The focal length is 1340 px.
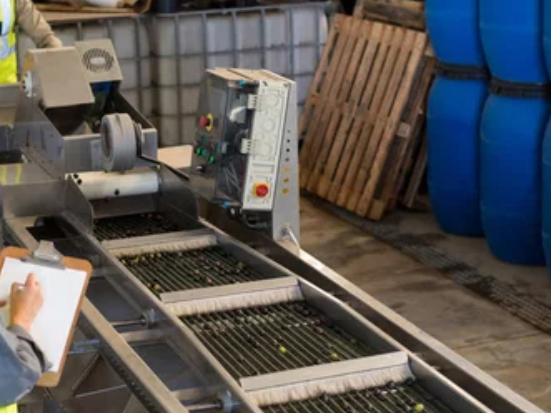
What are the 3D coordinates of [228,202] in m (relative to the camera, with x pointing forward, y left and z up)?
(4.97, 0.17, 0.02)

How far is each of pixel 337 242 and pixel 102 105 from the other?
2835 mm

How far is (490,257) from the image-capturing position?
8010 millimetres

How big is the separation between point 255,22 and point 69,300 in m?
5.88

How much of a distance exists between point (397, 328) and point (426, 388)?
370 mm

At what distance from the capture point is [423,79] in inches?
340

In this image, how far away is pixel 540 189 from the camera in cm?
758

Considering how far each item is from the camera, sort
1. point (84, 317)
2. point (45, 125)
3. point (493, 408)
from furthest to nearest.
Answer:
1. point (45, 125)
2. point (84, 317)
3. point (493, 408)

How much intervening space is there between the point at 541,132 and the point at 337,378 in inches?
158

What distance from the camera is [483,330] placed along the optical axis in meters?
6.83

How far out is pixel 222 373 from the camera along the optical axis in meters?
3.75

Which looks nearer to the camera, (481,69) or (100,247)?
(100,247)

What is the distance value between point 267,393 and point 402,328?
57 centimetres

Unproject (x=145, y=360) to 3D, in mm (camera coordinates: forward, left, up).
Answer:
(4183, 407, -483)

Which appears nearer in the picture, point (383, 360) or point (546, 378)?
point (383, 360)

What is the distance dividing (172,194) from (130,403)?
1618mm

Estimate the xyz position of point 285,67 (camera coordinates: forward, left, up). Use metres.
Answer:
(9.33, -0.07, 0.96)

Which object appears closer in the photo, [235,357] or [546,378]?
[235,357]

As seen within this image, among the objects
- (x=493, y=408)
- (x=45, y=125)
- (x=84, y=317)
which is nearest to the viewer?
(x=493, y=408)

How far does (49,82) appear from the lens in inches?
222

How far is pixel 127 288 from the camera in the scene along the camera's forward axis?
464cm

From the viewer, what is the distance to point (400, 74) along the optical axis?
8.79m

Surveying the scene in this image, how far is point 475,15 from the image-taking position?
312 inches
